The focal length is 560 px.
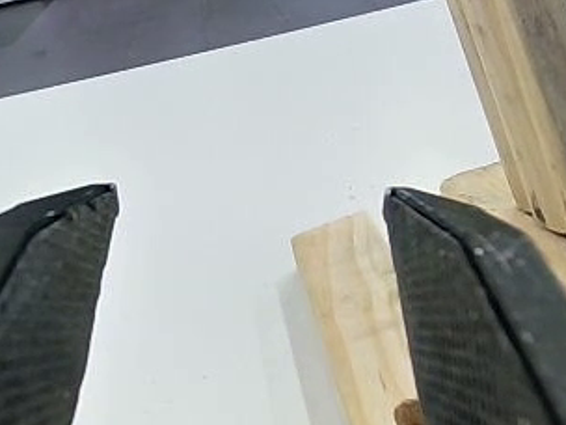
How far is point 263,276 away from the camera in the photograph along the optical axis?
264 millimetres

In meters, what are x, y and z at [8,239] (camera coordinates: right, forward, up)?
(-0.034, 0.069, -0.003)

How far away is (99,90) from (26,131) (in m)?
0.08

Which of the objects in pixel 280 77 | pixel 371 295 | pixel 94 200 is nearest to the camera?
pixel 94 200

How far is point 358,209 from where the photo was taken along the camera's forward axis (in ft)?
0.96

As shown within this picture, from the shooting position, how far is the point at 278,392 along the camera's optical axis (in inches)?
8.28

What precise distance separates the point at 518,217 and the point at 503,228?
167 mm

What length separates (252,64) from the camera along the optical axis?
501 millimetres

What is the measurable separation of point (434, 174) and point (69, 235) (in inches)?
10.13

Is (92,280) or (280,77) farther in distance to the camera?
(280,77)

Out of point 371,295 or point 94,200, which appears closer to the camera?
point 94,200

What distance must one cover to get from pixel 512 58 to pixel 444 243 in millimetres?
127

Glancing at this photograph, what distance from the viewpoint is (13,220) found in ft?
0.24

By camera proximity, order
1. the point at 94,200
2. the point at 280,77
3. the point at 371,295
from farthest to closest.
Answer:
the point at 280,77
the point at 371,295
the point at 94,200

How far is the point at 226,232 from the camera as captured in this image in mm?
299

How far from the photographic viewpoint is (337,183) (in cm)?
31.9

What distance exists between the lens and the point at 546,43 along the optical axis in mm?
170

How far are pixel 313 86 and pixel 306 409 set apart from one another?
0.946 ft

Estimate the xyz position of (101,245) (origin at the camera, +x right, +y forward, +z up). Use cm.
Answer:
(-3.0, 9.3, -0.5)

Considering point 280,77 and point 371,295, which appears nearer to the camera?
point 371,295

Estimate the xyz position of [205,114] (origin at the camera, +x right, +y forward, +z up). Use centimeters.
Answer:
(-6.0, 43.1, 7.6)

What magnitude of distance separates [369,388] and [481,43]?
118 mm

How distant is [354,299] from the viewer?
0.20 metres
